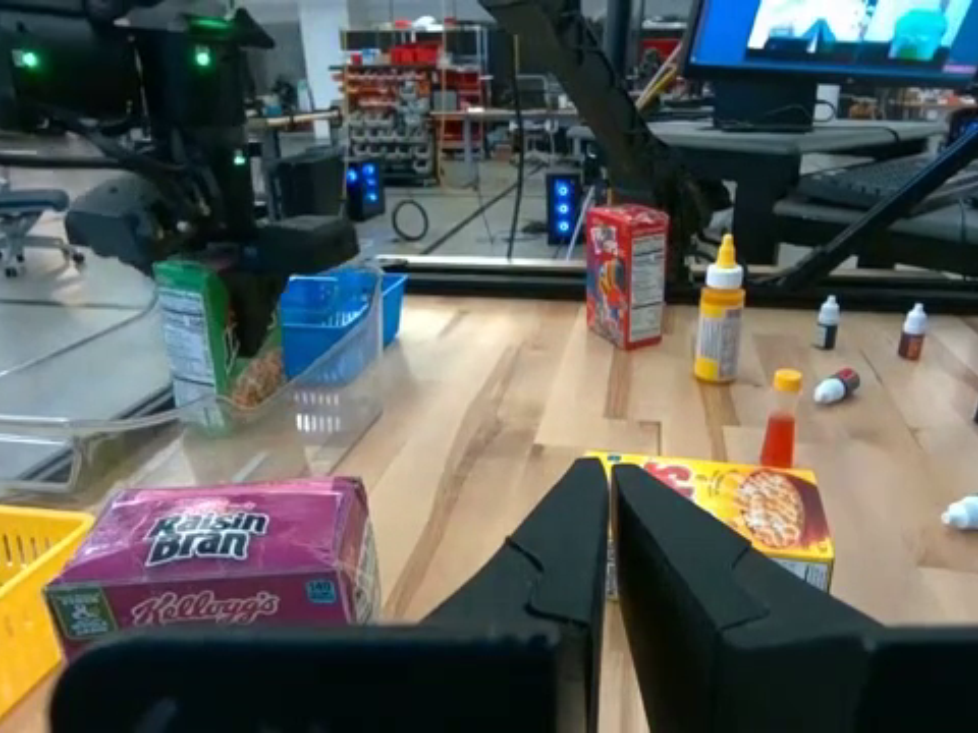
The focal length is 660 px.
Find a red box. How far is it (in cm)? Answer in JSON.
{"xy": [626, 227], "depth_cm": 60.1}
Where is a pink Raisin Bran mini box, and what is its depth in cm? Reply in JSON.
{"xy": [249, 552], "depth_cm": 17.7}
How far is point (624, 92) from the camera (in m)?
0.654
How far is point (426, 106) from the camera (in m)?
3.746
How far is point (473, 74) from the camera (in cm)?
371.0
